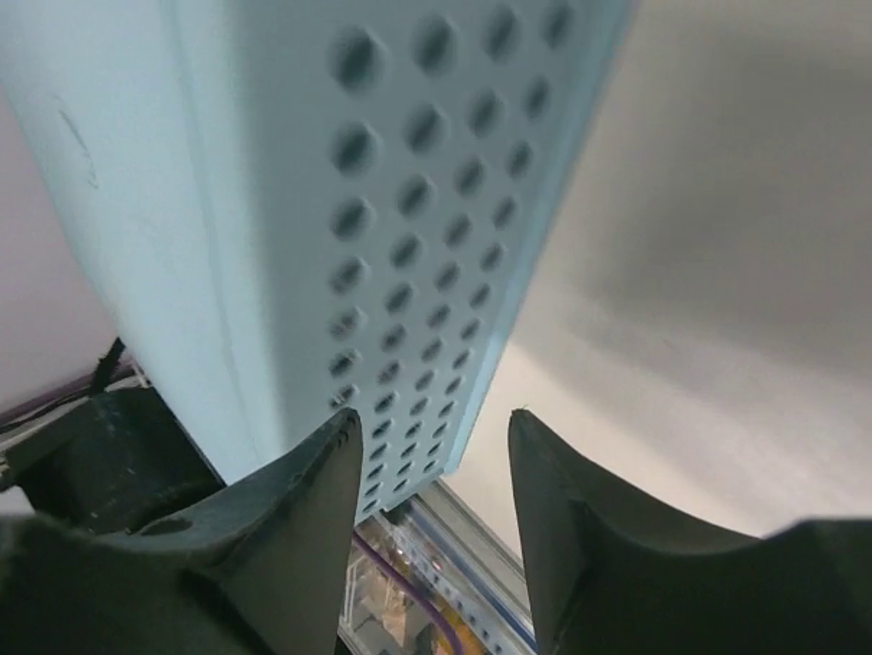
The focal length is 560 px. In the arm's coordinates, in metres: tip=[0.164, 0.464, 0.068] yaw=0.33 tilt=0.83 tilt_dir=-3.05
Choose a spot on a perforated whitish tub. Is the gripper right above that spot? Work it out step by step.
Perforated whitish tub: at (304, 194)
Going straight down, the gripper lands at: (547, 340)
Offset right in the image: about -0.007 m
Offset up in the image: about 0.068 m
Image right, in the arm's axes = (cos(yaw), sin(yaw)) = (cos(0.33), sin(0.33)) = (0.946, 0.324)
Image up, in the arm's axes = (-sin(yaw), cos(yaw)) = (-0.324, 0.946)
Move = offset right * image right + offset up * image up = -0.007 * (0.946, 0.324) + 0.068 * (-0.324, 0.946) = (-0.029, 0.062) m
Target = tip + move = (0.164, 0.464) + (-0.029, 0.062) = (0.135, 0.526) m
Distance to move = sqrt((-0.029)^2 + 0.062^2) = 0.068 m
Lined up (within 0.02 m)? 0.068 >= 0.02, so no
